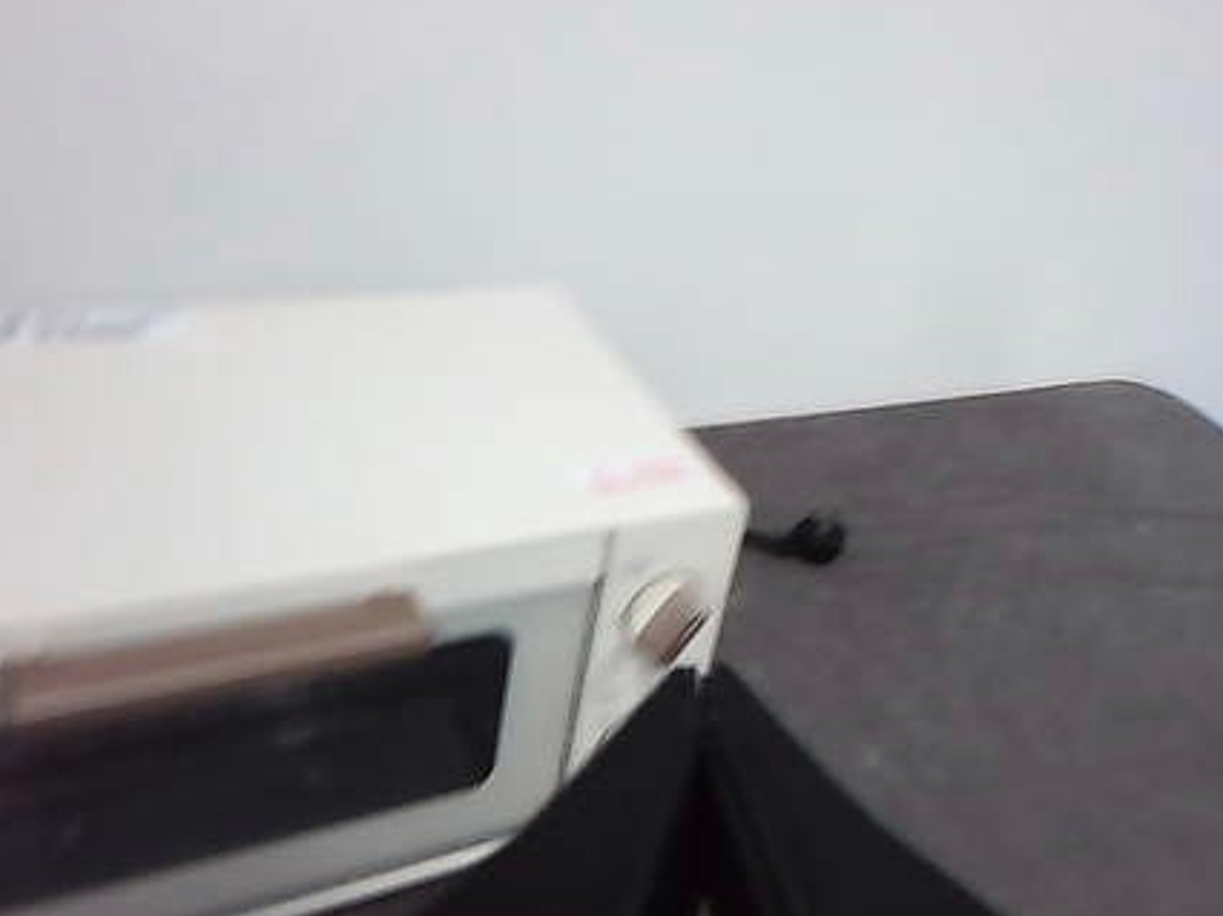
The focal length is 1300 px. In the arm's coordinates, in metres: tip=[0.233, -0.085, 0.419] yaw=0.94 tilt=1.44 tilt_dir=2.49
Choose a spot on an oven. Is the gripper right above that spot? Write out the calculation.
Oven: pixel (193, 621)
Where the gripper would land: below the picture
Gap right in the picture ~ -0.137 m
Gap up in the picture ~ 0.261 m
Picture right, in the arm's axes = (cos(yaw), sin(yaw)) = (cos(0.94), sin(0.94)) = (0.590, 0.808)
Picture up, in the arm's axes = (-sin(yaw), cos(yaw)) = (-0.808, 0.590)
Move = gap right * picture right + gap up * picture up = -0.137 * (0.590, 0.808) + 0.261 * (-0.808, 0.590) = (-0.292, 0.043) m
Target = tip + move = (0.233, -0.085) + (-0.292, 0.043) = (-0.059, -0.042) m
Length of the move = sqrt((-0.292)**2 + 0.043**2) = 0.295 m
Lined up (within 0.02 m)? 0.295 >= 0.02, so no
